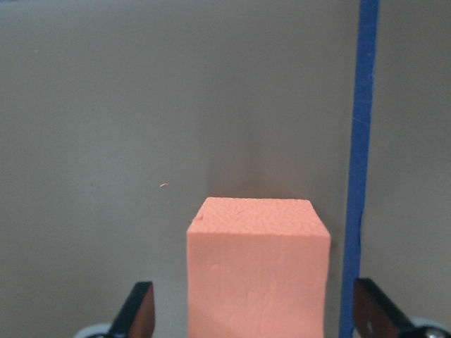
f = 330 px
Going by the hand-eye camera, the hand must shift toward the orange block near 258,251 up.
